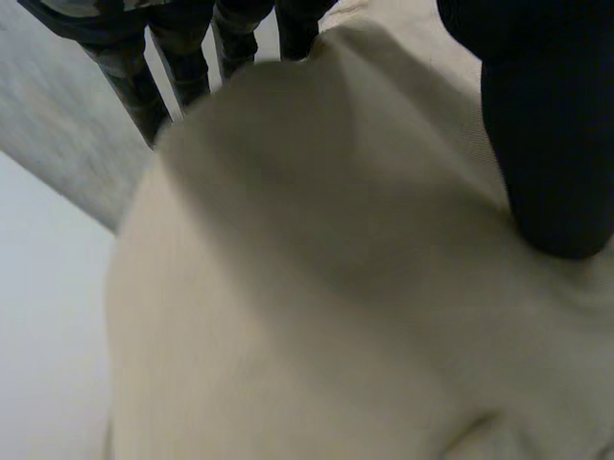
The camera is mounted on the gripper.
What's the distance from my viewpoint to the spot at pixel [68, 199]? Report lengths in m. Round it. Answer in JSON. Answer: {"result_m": 0.50}
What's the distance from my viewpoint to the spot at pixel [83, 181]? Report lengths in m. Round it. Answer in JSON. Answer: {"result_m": 0.50}
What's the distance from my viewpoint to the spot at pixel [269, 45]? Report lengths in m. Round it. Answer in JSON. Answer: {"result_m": 0.50}
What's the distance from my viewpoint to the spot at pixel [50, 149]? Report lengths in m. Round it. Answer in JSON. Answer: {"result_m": 0.48}
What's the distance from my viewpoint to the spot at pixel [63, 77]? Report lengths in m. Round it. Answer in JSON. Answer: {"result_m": 0.46}
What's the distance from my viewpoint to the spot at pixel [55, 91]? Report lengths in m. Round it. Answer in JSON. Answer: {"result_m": 0.46}
